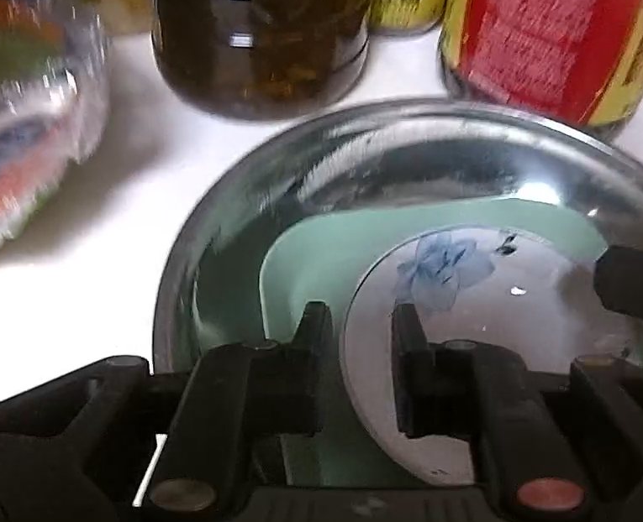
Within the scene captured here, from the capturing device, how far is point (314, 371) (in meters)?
0.111

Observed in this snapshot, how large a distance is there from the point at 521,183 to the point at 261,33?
0.429 feet

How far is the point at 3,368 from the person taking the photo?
21.2 cm

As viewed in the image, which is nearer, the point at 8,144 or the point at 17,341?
the point at 8,144

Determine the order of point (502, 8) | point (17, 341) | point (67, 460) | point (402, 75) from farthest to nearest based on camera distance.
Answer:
point (402, 75) > point (502, 8) > point (17, 341) > point (67, 460)

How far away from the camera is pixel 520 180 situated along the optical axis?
0.247 metres

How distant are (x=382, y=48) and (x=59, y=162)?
0.201 m

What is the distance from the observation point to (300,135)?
238 mm

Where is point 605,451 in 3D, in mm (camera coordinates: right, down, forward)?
(38, 28, 77)

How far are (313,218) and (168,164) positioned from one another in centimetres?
8.1

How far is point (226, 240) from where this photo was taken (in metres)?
0.215

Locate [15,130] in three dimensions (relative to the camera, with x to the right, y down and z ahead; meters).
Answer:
(-0.102, -0.040, 0.187)

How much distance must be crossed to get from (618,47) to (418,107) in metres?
0.093

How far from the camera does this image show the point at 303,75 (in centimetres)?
28.6

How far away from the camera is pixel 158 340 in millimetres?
184

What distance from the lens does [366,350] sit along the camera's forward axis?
0.653 feet

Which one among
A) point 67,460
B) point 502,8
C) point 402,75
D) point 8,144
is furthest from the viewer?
point 402,75

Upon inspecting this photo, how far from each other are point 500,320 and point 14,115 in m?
0.183

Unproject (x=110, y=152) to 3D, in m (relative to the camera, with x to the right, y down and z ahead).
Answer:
(-0.100, -0.049, 0.280)

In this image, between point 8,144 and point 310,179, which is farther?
point 310,179

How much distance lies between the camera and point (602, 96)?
0.856 feet

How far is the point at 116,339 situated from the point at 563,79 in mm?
216

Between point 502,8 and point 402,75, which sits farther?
point 402,75
